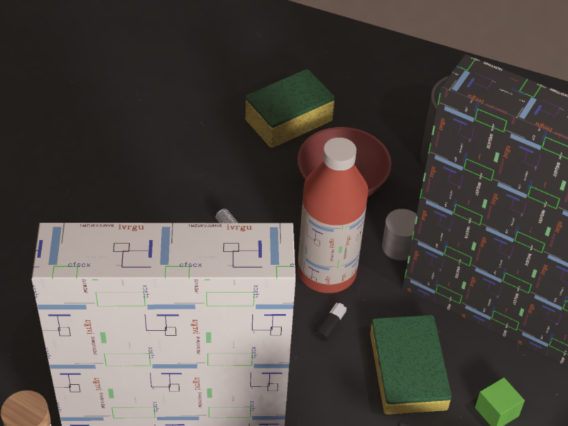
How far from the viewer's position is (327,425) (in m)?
1.115

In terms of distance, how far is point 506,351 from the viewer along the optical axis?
117.8 centimetres

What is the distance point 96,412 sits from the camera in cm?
101.0

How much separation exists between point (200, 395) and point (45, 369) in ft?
0.721

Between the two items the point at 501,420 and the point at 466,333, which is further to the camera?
the point at 466,333

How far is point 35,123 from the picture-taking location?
53.40 inches

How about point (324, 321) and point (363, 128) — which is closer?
point (324, 321)

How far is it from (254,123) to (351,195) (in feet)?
0.888

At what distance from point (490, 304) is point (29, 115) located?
0.573 metres

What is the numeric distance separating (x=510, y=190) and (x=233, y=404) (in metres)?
0.306

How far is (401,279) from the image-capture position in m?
1.231

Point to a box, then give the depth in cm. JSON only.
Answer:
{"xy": [167, 321], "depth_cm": 91.1}

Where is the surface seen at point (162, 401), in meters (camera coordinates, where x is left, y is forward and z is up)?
(0.102, 0.999, -0.159)

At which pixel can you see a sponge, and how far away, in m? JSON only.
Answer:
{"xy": [410, 365], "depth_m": 1.133}

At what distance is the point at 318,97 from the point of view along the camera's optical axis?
1345mm

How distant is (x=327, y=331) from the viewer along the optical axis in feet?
3.844

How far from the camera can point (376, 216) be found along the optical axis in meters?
1.285

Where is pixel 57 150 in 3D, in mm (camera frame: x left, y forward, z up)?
(255, 1330, 70)

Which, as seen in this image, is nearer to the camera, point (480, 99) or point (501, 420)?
point (480, 99)
